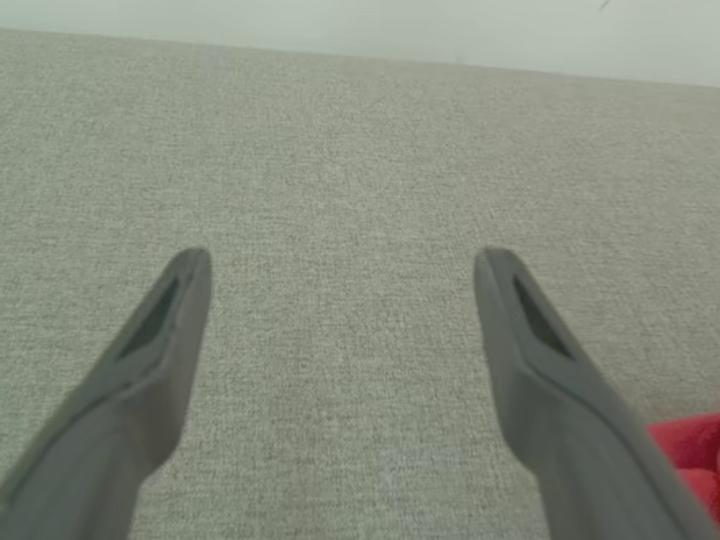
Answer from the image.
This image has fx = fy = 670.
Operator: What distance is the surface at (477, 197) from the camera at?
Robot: 29.5 cm or so.
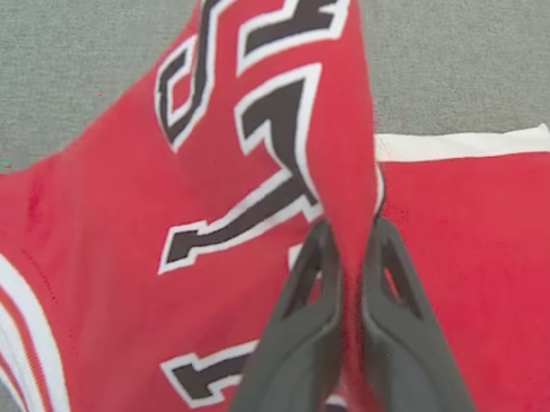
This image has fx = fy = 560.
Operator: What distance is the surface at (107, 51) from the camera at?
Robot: 31.0 cm or so.
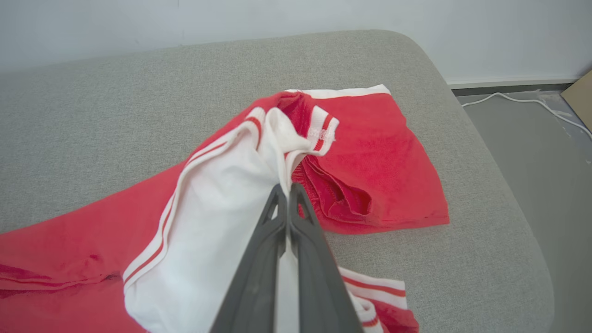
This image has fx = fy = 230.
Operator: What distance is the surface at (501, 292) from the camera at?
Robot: 20.1 cm or so.
